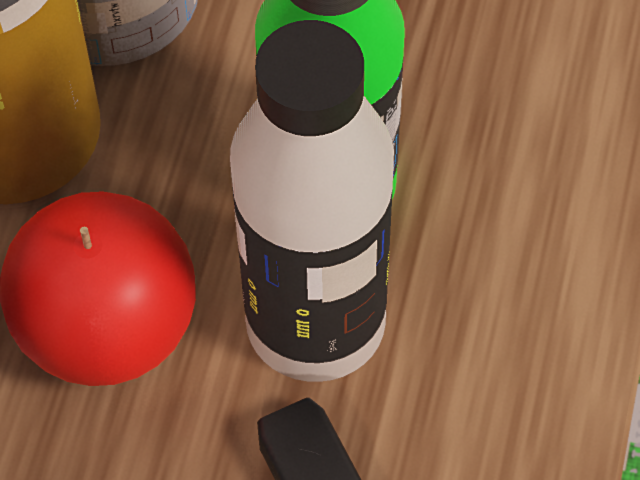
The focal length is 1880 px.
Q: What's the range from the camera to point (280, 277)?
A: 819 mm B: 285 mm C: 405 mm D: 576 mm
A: D
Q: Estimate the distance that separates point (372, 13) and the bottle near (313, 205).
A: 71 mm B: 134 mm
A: A
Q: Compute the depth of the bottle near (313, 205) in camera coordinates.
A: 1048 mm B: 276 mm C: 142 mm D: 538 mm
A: D
